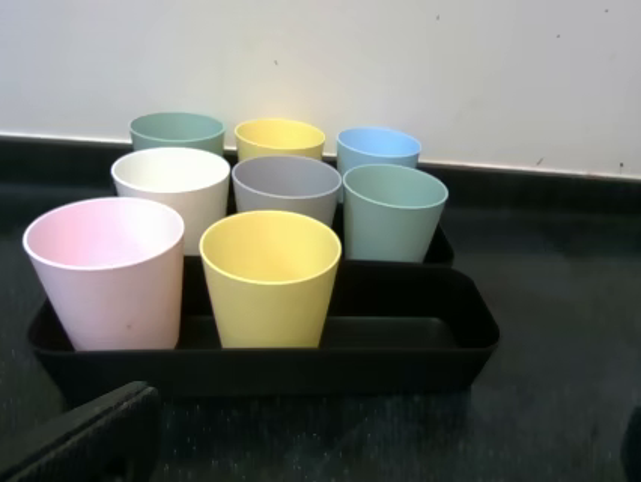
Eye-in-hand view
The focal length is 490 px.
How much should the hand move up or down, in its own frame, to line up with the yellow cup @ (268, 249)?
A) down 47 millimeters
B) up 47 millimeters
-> A) down 47 millimeters
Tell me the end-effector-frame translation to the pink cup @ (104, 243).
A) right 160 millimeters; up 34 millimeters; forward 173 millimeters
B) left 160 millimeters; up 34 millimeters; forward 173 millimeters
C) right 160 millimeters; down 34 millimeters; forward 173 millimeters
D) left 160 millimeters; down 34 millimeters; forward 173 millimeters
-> D) left 160 millimeters; down 34 millimeters; forward 173 millimeters
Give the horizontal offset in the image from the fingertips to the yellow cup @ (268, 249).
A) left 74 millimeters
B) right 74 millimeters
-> A) left 74 millimeters
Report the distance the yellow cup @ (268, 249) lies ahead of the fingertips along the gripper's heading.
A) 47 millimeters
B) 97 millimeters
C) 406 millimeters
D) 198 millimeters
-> D) 198 millimeters
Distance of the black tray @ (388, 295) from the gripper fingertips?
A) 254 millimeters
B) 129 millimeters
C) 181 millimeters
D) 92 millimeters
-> A) 254 millimeters
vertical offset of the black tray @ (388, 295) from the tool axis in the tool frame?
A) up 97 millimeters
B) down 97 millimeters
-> B) down 97 millimeters
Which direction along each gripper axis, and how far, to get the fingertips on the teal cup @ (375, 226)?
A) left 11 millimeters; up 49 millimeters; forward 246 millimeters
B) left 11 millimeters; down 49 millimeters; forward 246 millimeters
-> B) left 11 millimeters; down 49 millimeters; forward 246 millimeters
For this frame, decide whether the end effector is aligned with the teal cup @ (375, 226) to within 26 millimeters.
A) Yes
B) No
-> B) No
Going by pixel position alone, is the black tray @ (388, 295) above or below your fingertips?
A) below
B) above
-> B) above
